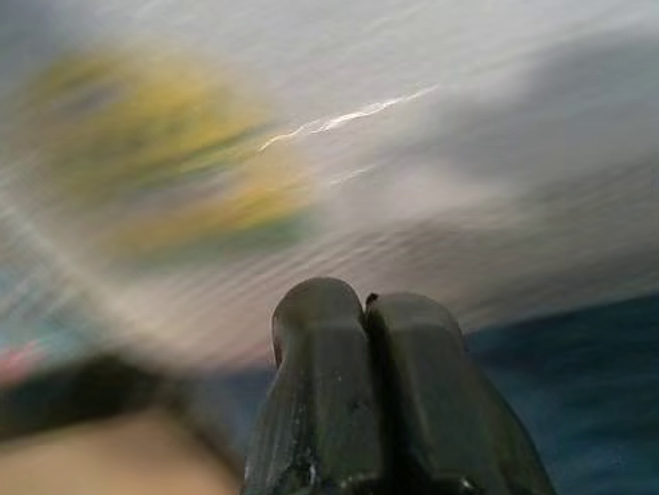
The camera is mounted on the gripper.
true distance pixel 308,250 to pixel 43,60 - 8.7 cm
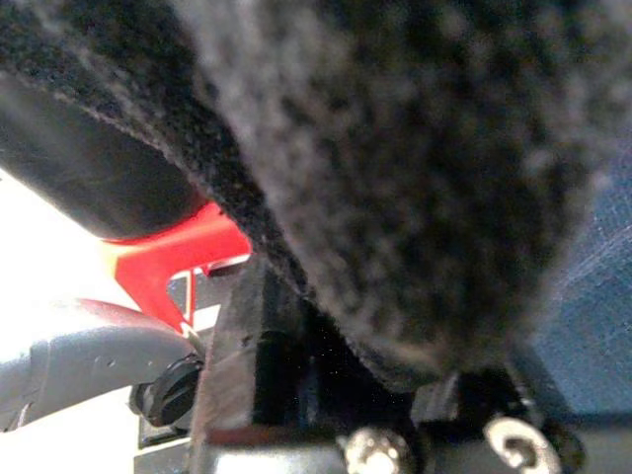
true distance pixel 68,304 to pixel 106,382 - 7.5 cm
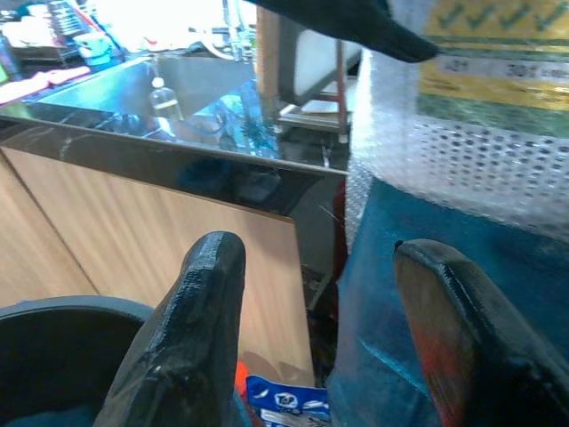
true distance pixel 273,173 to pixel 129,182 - 40.7 cm
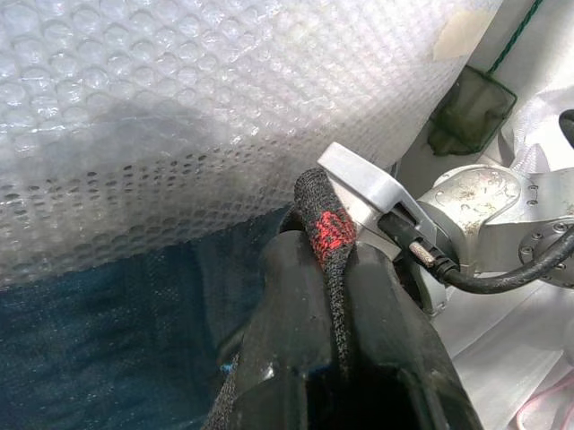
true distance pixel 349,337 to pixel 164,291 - 20.5 cm
